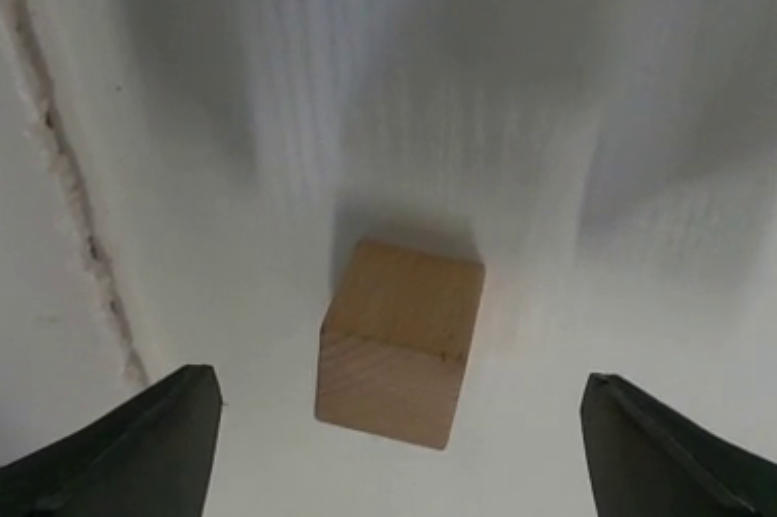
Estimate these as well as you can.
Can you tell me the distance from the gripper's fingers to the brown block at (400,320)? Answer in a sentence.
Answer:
The gap from the gripper tips to the brown block at (400,320) is around 1.8 centimetres.
